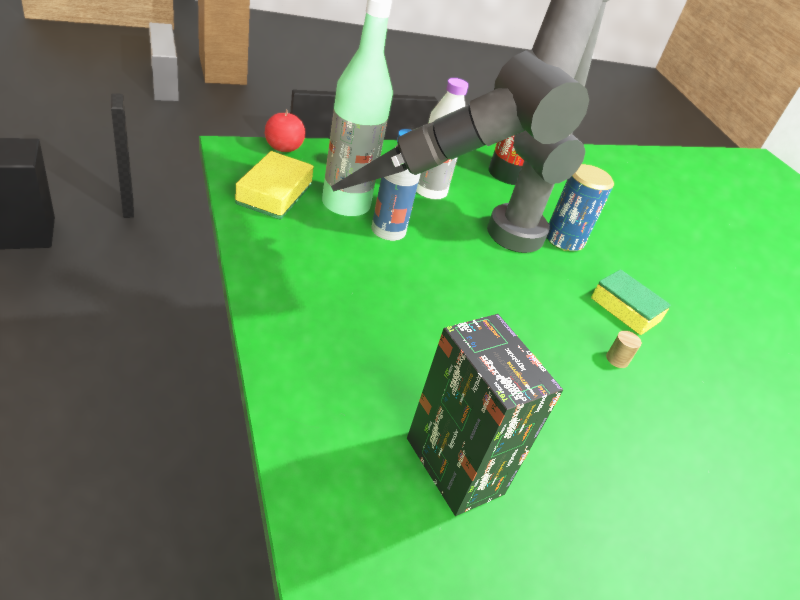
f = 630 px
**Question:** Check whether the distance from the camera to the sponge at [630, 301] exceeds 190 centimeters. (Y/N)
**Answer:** N

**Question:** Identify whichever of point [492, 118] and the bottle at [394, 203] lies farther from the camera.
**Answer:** the bottle at [394, 203]

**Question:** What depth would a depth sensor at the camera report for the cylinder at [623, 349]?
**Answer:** 80.2 centimeters

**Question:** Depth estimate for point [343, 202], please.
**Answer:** 94.1 centimeters

